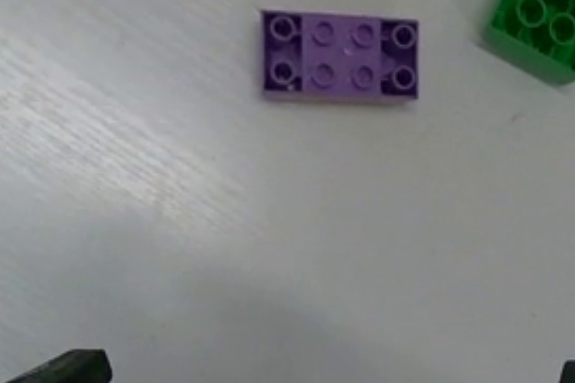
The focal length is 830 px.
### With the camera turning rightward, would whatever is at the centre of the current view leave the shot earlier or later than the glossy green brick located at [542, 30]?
Earlier.

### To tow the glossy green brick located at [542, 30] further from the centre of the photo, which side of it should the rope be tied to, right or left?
Right.

